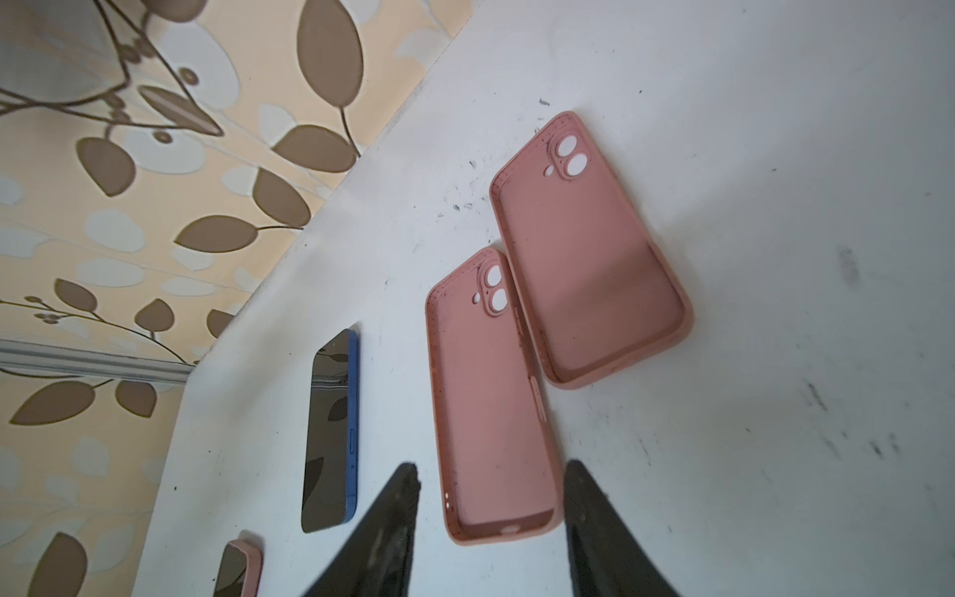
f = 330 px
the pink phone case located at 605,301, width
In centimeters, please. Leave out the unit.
7
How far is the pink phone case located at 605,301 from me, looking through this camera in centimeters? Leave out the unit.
17
